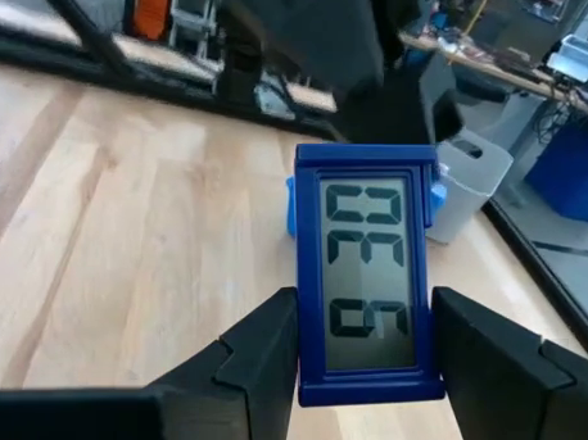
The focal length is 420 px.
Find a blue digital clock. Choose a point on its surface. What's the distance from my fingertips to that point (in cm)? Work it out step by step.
Where the fingertips would meet: at (364, 303), depth ≈ 10.9 cm
Blue digital clock: at (363, 275), depth ≈ 9.9 cm
Forward = object depth − fingertip depth = 9.9 − 10.9 = -1.0 cm
Right of the fingertips ≈ -0.1 cm
Down from the fingertips ≈ -0.8 cm
Total distance = √(forward² + right² + down²) = √((-1.0)² + (-0.1)² + (-0.8)²) = 1.3 cm
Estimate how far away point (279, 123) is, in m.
0.567
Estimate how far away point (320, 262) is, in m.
0.099
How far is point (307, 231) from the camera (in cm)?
9.9
